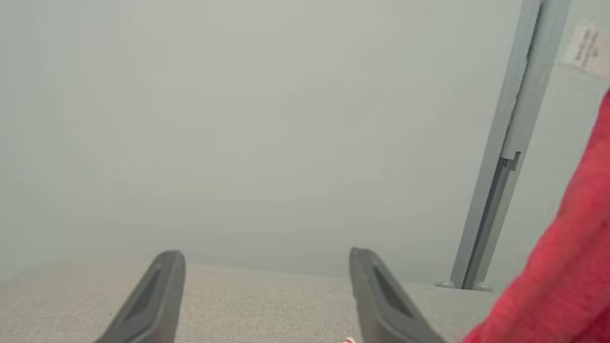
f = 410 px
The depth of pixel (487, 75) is 72 cm.
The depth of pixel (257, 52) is 70 cm.
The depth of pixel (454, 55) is 72 cm.
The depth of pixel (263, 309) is 40 cm.
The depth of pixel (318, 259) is 79 cm.
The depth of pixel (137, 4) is 67 cm.
